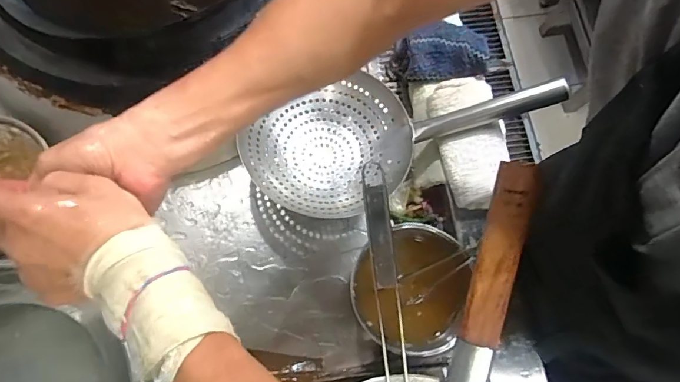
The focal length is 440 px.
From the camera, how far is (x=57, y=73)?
540 millimetres

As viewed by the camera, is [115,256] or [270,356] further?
[270,356]

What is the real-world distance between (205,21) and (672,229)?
54.1 cm

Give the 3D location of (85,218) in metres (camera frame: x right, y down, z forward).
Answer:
(-0.177, 0.019, 0.299)

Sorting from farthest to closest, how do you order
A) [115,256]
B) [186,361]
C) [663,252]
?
1. [115,256]
2. [186,361]
3. [663,252]

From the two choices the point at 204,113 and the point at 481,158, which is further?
the point at 481,158

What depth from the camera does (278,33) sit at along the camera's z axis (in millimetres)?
342

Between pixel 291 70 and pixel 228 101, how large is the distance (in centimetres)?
5.8

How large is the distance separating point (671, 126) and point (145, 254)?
0.325 metres

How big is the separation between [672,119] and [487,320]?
256 mm

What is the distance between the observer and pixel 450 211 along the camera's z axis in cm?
66.8

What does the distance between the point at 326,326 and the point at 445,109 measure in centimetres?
35.1

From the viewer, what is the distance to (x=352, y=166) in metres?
0.654

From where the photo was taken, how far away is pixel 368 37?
0.360m

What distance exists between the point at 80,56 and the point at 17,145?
14.7 centimetres

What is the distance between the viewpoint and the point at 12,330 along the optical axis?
0.554 meters

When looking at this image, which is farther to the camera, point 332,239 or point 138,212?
point 332,239

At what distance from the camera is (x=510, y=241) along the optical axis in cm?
42.2

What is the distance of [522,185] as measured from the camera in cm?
41.3

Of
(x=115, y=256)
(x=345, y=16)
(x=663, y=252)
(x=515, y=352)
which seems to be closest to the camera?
(x=663, y=252)

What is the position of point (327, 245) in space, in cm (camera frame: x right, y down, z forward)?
(-1.9, 8.2, 65.6)

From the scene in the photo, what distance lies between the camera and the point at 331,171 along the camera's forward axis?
0.648 m

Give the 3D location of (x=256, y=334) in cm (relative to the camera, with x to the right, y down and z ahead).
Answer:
(-11.8, 20.2, 60.9)
